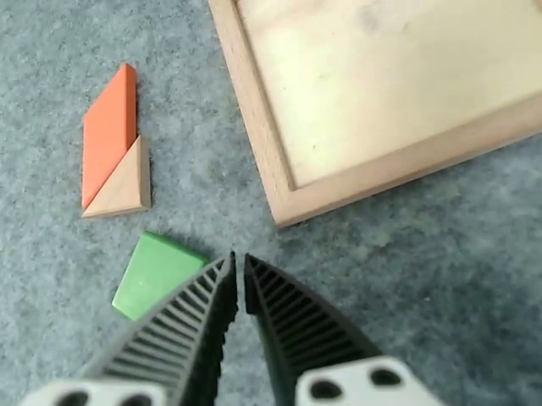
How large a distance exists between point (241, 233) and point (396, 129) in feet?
0.227

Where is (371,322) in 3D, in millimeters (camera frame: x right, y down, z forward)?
(35, 40, 131)

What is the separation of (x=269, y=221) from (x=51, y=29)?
0.178 meters

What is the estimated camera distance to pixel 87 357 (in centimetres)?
16.7

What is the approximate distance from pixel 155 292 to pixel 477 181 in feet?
0.408

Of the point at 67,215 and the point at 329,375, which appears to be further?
the point at 67,215

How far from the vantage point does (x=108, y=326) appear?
0.165 meters

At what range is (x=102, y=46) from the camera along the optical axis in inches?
7.79

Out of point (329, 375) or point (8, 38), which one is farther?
point (8, 38)

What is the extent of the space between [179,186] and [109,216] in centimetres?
3.8

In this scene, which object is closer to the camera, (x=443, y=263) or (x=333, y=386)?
(x=333, y=386)

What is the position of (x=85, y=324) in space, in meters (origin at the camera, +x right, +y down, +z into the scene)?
(-0.082, 0.052, 0.170)

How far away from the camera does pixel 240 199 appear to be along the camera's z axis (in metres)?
0.152

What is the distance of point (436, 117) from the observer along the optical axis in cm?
13.2

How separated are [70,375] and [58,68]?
0.155 m

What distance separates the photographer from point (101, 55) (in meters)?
0.197

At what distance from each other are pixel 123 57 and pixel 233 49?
6.4 cm

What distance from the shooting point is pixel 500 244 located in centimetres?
11.9

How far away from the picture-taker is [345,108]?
14.6 cm

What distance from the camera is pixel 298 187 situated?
146 mm

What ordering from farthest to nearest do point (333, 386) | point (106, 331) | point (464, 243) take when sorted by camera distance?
point (106, 331) → point (464, 243) → point (333, 386)

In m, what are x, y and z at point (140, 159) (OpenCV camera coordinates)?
(-0.058, -0.021, 0.170)

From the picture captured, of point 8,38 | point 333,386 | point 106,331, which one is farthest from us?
point 8,38
